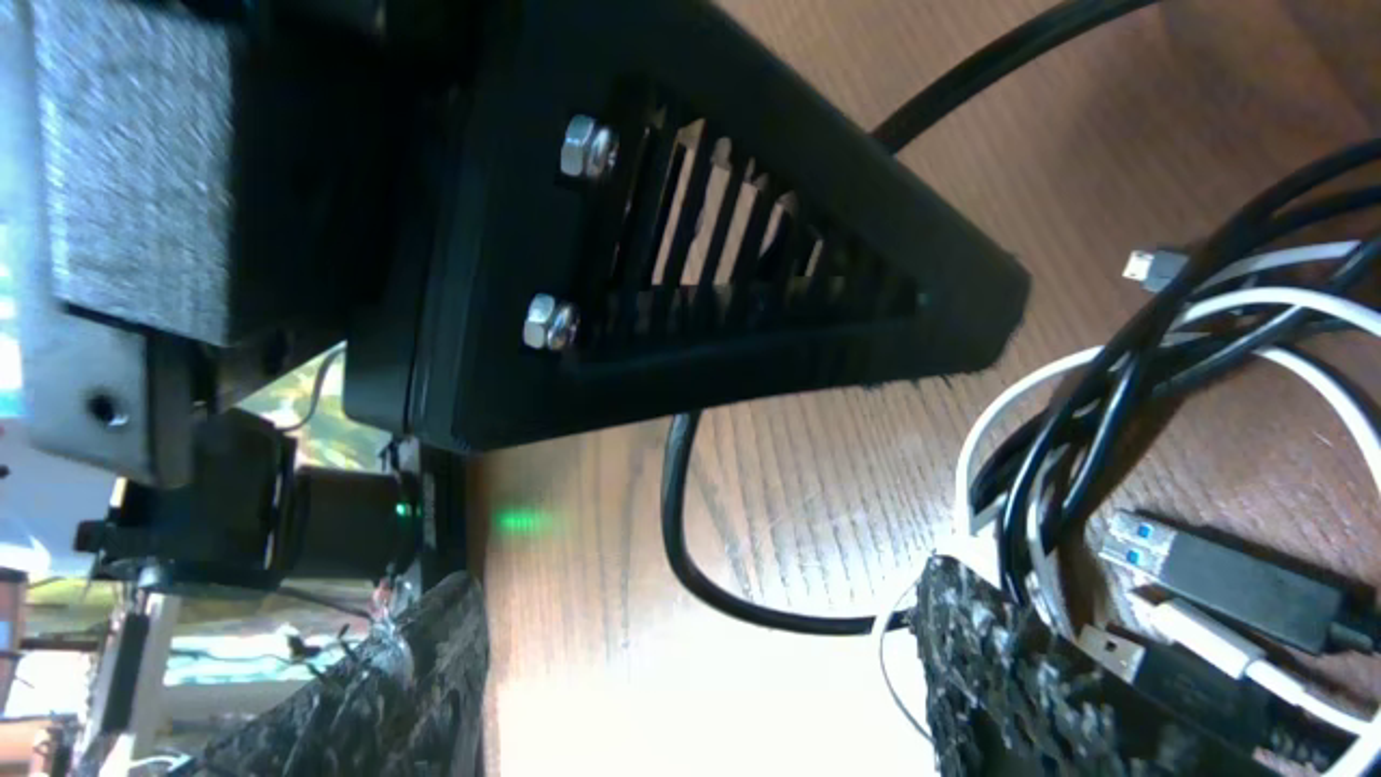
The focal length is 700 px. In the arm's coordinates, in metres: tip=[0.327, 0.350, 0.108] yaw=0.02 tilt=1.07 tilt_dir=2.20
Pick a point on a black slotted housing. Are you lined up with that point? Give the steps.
Black slotted housing: pixel (769, 270)
Spot straight below the gripper: (1026, 650)
Offset right in the picture ~ 0.024 m (measured parallel to the ground, though from here the point appears left of the landing spot)
Offset up in the picture ~ 0.044 m
Picture right, in the arm's axes = (cos(yaw), sin(yaw)) = (cos(0.02), sin(0.02)) = (1.000, 0.020)
Picture up, in the arm's axes = (-sin(yaw), cos(yaw)) = (-0.020, 1.000)
Move = offset right * picture right + offset up * picture up = 0.024 * (1.000, 0.020) + 0.044 * (-0.020, 1.000) = (0.023, 0.044) m
Target = tip + move = (0.327, 0.350) + (0.023, 0.044) = (0.350, 0.394) m
Length of the move = sqrt(0.023**2 + 0.044**2) = 0.050 m
Lined up (within 0.02 m)? 0.050 >= 0.02, so no
